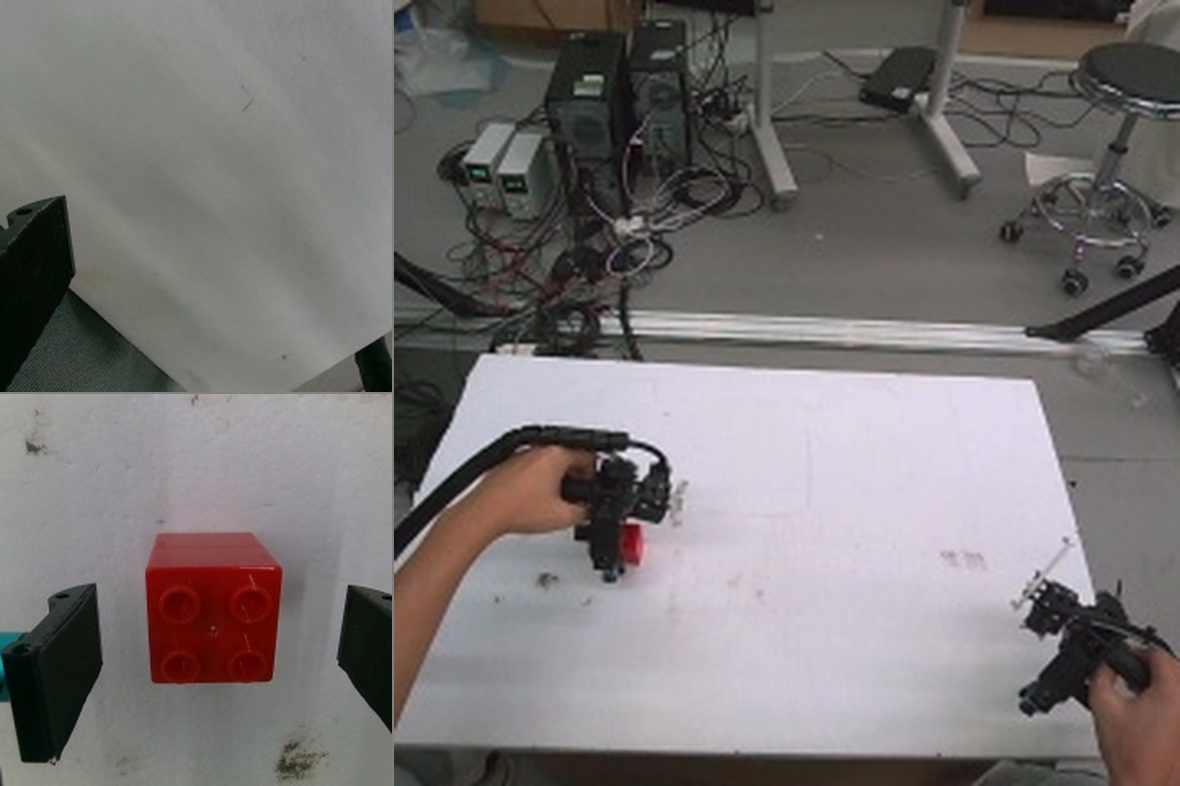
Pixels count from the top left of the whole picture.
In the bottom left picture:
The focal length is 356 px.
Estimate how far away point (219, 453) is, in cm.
10.8
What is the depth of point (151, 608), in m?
0.081
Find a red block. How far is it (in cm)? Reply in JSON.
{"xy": [213, 608], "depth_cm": 8.2}
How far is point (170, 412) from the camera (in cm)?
10.4
